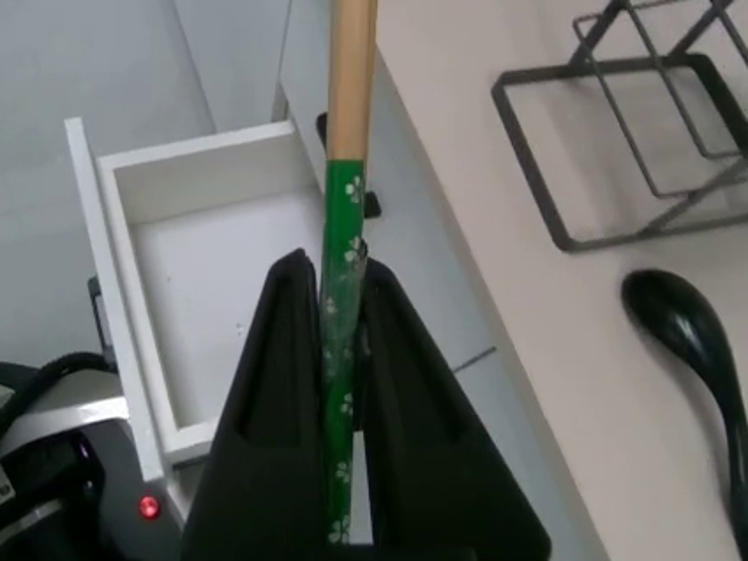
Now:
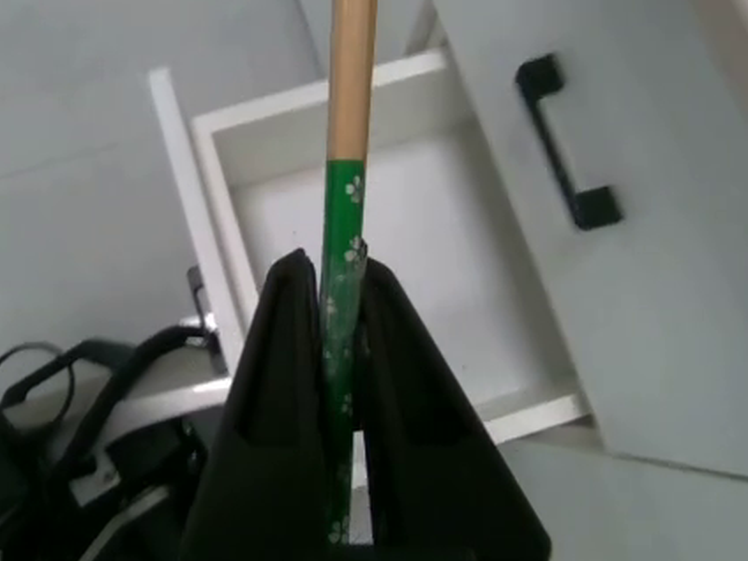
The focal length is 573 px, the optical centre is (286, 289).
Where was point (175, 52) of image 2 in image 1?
[99, 130]
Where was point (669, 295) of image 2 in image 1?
[403, 259]
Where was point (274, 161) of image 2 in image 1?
[167, 201]
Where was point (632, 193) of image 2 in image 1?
[380, 195]
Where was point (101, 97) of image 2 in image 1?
[29, 164]
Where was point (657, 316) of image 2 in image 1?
[401, 277]
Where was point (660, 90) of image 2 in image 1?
[380, 126]
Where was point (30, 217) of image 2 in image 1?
out of view
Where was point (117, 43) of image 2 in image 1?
[48, 120]
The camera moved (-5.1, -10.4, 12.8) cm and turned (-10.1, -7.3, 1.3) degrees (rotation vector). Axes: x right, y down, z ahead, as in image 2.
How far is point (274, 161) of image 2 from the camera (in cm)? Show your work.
In image 1: (167, 201)
Lens distortion: small
With the camera's turn undone = (167, 201) rotated by (10.1, 7.3, -1.3) degrees = (235, 98)
Parallax in y = 98 - 161 = -63 px
Pixels from centre = 98 - 289 = -191 px
Depth = (focal length × move down - pixels from centre × move ahead) / parallax = (573 × (-10.4) - (-191) × 12.8) / (-63) = (-5959.2 - (-2444.8)) / (-63) = -3514.4 / (-63) = 55.8 cm
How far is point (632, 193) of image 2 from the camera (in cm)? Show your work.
In image 1: (380, 195)
Lens distortion: small
With the camera's turn undone = (380, 195) rotated by (10.1, 7.3, -1.3) degrees = (460, 79)
Parallax in x = 460 - 632 = -172 px
Pixels from centre = 460 - 286 = 174 px
Depth = (focal length × move right - pixels from centre × move ahead) / parallax = (573 × (-5.1) - 174 × 12.8) / (-172) = (-2922.3 - 2227.2) / (-172) = -5149.5 / (-172) = 29.9 cm
